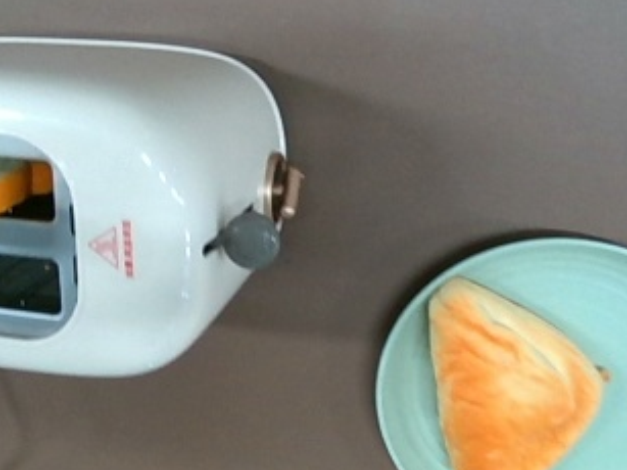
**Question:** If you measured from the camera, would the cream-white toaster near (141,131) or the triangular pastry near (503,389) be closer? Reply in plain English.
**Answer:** The cream-white toaster near (141,131) and the triangular pastry near (503,389) differ in depth, and the closer of them is the cream-white toaster.

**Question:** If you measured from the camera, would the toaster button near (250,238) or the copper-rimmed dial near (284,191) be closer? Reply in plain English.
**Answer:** The toaster button near (250,238) and the copper-rimmed dial near (284,191) differ in depth, and the closer of them is the toaster button.

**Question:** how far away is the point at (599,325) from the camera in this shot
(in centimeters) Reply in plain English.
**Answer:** Relative to the camera, the point at (599,325) sits at a depth of 44.4 centimeters.

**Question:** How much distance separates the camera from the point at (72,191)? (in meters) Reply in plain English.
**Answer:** The z-distance from the camera to the point at (72,191) is 0.308 meters.

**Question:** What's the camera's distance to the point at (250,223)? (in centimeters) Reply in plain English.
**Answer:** The z-distance from the camera to the point at (250,223) is 32.6 centimeters.

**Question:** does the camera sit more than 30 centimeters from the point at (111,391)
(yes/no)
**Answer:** yes

